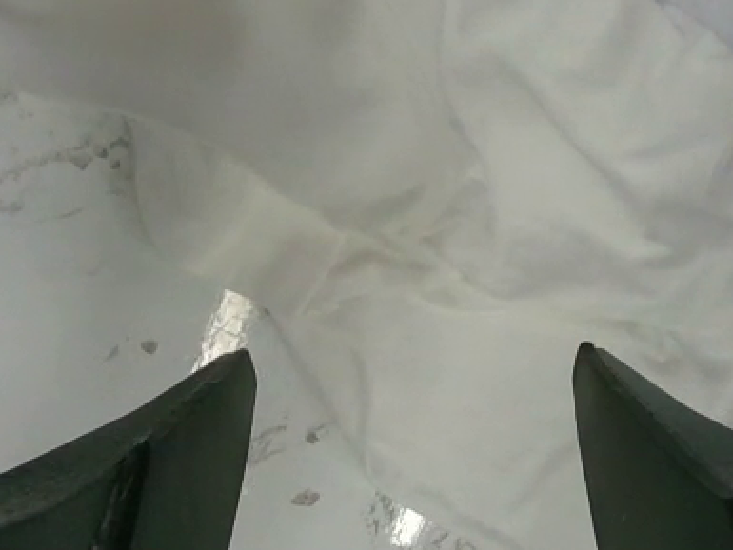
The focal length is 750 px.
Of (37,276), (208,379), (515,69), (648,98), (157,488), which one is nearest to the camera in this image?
(157,488)

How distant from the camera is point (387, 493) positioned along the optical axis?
0.30 meters

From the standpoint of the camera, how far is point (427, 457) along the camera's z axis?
1.007 ft

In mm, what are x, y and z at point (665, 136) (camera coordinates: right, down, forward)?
(136, -63, 329)

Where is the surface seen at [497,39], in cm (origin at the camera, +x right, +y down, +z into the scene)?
(5.1, -9.1, 28.5)

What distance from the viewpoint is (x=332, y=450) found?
0.945 feet

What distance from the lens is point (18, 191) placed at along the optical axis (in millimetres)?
228

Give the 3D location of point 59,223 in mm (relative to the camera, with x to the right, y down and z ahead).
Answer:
(-93, -16, 234)

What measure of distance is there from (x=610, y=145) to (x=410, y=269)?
108mm

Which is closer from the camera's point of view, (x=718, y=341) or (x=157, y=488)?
(x=157, y=488)

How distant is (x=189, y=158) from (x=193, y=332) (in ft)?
0.19

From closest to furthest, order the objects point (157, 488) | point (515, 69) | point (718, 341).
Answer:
point (157, 488), point (515, 69), point (718, 341)

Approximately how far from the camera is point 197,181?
0.25 meters

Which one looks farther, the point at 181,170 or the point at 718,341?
the point at 718,341

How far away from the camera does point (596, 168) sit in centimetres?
31.6

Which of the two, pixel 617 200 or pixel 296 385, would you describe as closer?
pixel 296 385

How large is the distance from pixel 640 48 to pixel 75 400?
0.26 m

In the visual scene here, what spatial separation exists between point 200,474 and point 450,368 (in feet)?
0.65

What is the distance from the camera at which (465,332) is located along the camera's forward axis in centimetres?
30.3

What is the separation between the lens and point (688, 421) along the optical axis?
0.10 m

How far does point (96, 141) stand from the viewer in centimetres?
23.4

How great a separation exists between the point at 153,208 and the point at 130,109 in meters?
0.03

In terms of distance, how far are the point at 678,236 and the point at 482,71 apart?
134 millimetres
